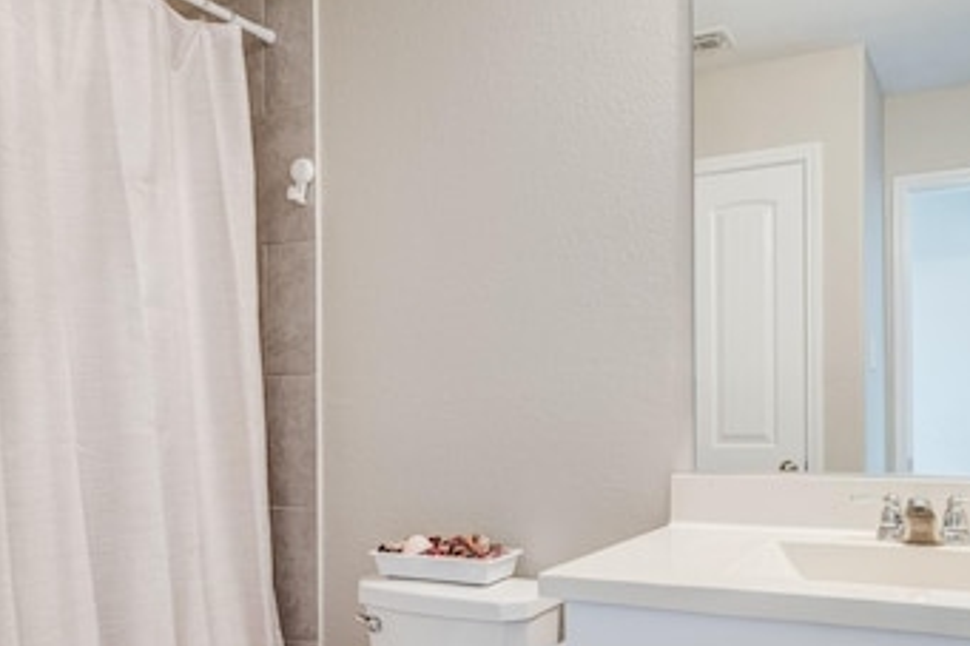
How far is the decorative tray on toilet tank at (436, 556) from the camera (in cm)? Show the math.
Edge pixels: (370, 554), (522, 554)
Actual size ≈ 31.4 cm
Size in the image = 522 − 370 = 152 px
Focal length ≈ 830 px
Distance from the camera = focal length × actual size ÷ size in the image = 830 × 31.4 ÷ 152 = 171.5 cm
